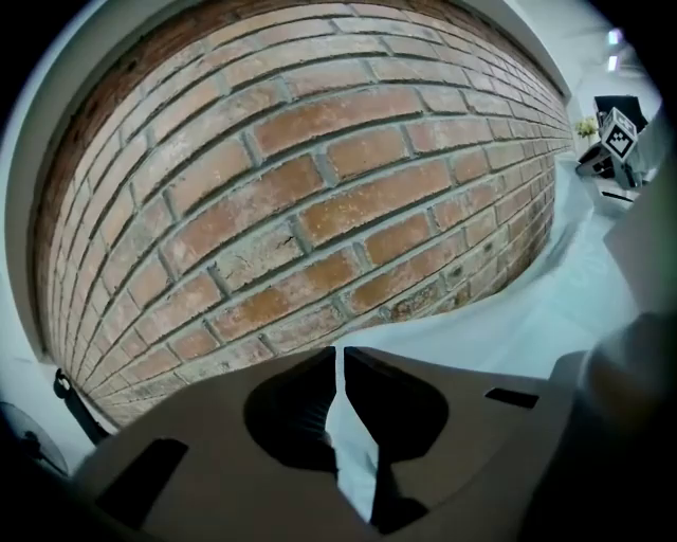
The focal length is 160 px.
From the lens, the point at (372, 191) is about 181 mm away.
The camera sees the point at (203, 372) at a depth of 206 mm.
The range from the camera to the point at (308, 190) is 166 mm.
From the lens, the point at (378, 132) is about 158 mm away.
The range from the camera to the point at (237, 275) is 176 mm.
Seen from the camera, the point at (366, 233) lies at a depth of 195 mm.
